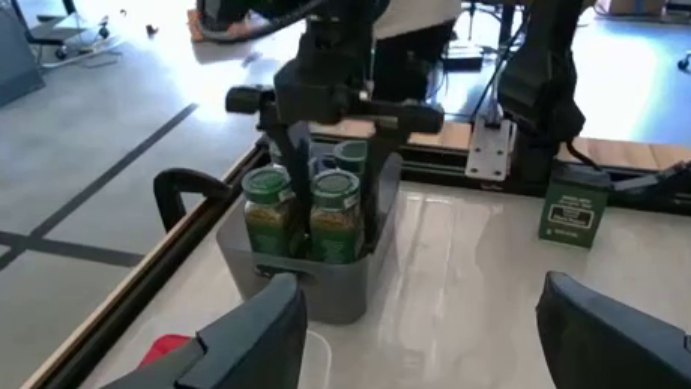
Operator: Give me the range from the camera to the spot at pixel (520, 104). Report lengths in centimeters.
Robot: 53.4
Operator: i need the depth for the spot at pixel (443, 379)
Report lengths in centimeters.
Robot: 38.7
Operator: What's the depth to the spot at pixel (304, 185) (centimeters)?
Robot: 45.1
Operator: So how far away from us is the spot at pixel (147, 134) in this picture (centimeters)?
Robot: 257.1
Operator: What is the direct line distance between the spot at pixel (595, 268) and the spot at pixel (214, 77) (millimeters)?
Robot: 3045
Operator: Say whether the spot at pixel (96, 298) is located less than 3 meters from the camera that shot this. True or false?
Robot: True
